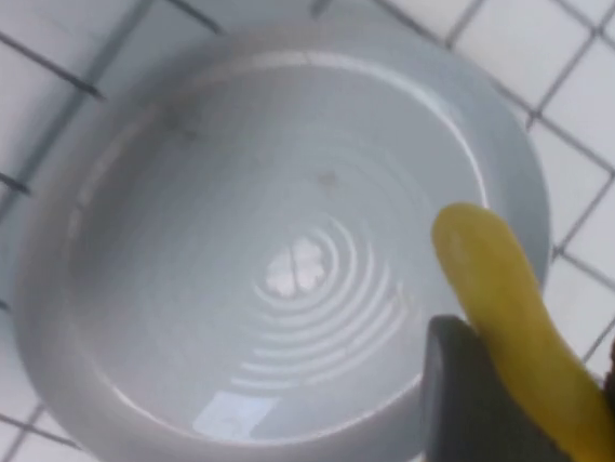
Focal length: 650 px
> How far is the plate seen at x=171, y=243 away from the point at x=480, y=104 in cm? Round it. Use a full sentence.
The point at x=480, y=104 lies at a distance from the plate seen at x=171, y=243 of about 12 cm.
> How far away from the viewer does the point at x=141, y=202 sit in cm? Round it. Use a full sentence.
In this image, the depth of the point at x=141, y=202 is roughly 22 cm.
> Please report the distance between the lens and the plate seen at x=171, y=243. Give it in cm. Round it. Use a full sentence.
From where the picture was taken, the plate seen at x=171, y=243 is about 23 cm away.
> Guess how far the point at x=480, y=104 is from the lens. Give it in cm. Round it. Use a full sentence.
The distance between the lens and the point at x=480, y=104 is 23 cm.
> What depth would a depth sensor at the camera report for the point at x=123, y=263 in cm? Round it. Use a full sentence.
Seen from the camera, the point at x=123, y=263 lies at a depth of 23 cm.
